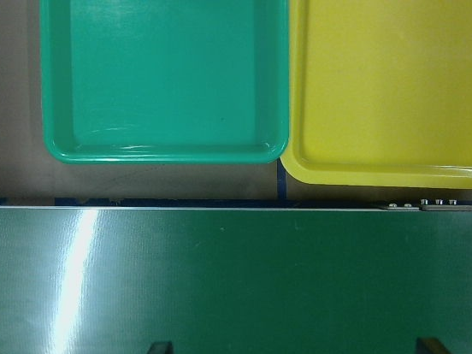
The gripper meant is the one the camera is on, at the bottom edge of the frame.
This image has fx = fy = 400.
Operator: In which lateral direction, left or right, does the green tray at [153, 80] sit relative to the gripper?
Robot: For alignment with the green tray at [153, 80], the direction of travel is left.
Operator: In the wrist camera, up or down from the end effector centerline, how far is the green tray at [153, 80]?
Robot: Aligning the fingers with the green tray at [153, 80], as seen in the wrist camera, takes a vertical move of 0.160 m up.
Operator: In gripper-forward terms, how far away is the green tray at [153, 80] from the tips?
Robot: The green tray at [153, 80] lies ahead of the gripper tips, along the gripper axis, by 0.279 m.
